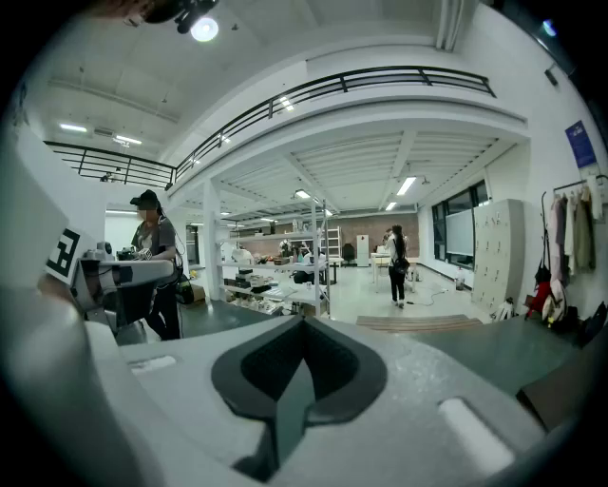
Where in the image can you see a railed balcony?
(332,89)

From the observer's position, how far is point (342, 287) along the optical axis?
3886mm

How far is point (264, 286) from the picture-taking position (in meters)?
2.20

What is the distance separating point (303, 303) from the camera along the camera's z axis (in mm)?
2147

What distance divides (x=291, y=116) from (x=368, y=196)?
3.97m

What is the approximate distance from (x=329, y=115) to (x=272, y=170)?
5.683 ft

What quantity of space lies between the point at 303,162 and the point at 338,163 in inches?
28.32

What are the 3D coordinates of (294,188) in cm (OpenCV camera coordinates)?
(-32.9, -153.4, 382.4)

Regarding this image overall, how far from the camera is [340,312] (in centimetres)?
250.5

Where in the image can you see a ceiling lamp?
(205, 29)

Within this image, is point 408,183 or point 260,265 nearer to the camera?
point 260,265

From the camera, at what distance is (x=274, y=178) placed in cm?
317.8

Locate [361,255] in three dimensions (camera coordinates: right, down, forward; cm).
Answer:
(236.7, 48.4, 586.6)

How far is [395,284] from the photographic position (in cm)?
263.9

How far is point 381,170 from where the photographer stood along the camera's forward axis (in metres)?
2.87

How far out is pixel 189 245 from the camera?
18.858ft

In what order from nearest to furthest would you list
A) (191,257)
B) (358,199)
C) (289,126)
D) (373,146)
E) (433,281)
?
(289,126) → (373,146) → (433,281) → (358,199) → (191,257)

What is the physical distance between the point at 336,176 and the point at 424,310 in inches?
134.49

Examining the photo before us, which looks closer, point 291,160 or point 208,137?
point 291,160
